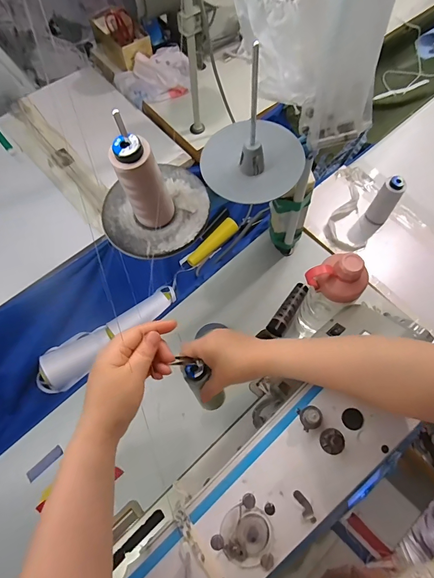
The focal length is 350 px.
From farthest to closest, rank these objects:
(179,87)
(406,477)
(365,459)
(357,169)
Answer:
1. (179,87)
2. (357,169)
3. (406,477)
4. (365,459)

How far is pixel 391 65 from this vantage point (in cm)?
118.4

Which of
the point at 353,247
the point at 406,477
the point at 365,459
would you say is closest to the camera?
the point at 365,459

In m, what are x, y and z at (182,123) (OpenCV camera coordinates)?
(-0.087, -0.417, 0.903)

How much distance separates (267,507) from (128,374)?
0.203 meters

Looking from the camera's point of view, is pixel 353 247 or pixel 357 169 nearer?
pixel 353 247

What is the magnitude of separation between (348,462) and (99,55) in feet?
3.742

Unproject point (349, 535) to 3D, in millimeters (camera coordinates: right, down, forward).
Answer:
(206, 383, 518)

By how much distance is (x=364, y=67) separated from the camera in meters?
0.356

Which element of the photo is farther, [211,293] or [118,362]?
[211,293]

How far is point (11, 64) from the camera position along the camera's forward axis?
0.900 m

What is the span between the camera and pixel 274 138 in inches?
17.50

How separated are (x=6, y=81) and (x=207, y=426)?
101.2 centimetres

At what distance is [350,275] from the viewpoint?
448mm

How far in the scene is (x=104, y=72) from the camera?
99.1 centimetres

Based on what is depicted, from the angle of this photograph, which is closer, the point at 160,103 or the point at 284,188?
the point at 284,188

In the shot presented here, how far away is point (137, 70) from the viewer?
937mm

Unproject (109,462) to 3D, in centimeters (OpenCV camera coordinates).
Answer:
(-9.9, 16.1, 31.6)

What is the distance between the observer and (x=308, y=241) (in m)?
0.744

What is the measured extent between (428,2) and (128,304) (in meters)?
1.282

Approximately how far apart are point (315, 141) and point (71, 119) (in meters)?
0.756

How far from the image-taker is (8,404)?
780 mm

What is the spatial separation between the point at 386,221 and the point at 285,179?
0.466 meters
